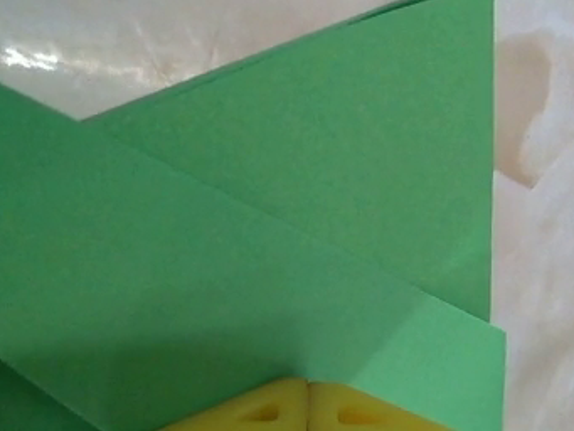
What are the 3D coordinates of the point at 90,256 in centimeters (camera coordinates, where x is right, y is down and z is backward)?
(-1.9, 0.4, -6.5)

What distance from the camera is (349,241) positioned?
91mm

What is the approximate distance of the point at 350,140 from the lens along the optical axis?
0.280 feet

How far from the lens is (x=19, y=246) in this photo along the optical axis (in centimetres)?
6.0

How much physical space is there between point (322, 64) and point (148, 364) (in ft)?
0.130

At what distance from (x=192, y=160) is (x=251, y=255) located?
0.014 m

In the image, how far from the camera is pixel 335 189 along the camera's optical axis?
86 mm

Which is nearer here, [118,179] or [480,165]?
[118,179]

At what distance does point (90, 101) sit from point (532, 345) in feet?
0.394

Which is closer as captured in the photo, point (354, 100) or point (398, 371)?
point (354, 100)

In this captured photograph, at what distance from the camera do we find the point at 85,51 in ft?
0.197

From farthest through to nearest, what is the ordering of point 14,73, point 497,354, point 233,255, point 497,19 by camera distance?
1. point 497,354
2. point 497,19
3. point 233,255
4. point 14,73

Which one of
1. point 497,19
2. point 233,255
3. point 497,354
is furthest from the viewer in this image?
point 497,354

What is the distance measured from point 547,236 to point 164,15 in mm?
103

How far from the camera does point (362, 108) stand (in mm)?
85

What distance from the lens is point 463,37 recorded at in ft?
0.309

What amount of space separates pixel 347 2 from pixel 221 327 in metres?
0.042

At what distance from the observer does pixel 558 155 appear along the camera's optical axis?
0.131 metres

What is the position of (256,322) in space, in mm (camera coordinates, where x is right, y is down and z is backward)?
(-4, 13, -82)

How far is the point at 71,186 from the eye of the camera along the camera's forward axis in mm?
61

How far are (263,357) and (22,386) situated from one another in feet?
0.097

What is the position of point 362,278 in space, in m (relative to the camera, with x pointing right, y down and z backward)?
(0.011, 0.009, -0.093)

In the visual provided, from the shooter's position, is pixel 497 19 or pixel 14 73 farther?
pixel 497 19
